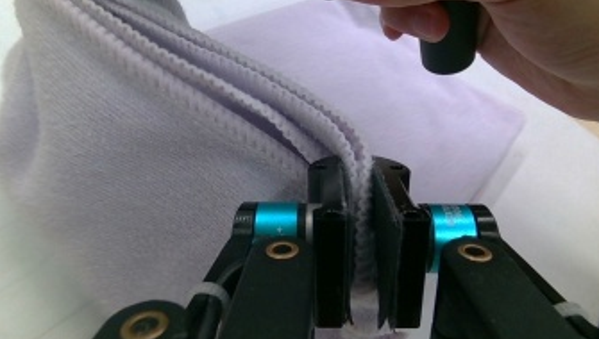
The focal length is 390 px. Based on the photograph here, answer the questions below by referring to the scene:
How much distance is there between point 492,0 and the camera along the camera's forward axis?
110 mm

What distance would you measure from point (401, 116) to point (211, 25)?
147 millimetres

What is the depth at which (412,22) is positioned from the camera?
0.467 ft

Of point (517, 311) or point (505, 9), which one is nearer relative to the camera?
point (517, 311)

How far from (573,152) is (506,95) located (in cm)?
7.0

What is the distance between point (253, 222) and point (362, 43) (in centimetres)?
26.3

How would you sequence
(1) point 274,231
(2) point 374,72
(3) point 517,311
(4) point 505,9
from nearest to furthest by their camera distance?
(3) point 517,311 < (1) point 274,231 < (4) point 505,9 < (2) point 374,72

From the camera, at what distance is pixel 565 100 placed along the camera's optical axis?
0.461ft

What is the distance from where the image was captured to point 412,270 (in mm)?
77

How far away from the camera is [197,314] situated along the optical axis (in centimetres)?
6.2

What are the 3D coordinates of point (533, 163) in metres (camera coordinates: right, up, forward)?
(0.174, 0.005, 0.279)

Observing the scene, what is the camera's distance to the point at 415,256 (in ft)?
0.25

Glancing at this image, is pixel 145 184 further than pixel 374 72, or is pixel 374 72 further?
pixel 374 72

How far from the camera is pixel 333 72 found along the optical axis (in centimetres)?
27.9

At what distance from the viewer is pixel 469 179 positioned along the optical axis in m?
0.25

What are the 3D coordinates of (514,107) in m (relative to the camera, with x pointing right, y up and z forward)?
(0.181, 0.052, 0.317)

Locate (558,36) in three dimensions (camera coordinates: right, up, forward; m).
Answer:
(0.076, 0.039, 0.109)

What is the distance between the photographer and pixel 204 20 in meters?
0.28

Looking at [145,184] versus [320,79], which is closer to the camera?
[145,184]

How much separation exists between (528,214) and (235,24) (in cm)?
24.0

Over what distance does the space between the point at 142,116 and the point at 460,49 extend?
0.398 ft

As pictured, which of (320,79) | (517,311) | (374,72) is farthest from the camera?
(374,72)

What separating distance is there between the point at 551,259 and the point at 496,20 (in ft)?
0.58
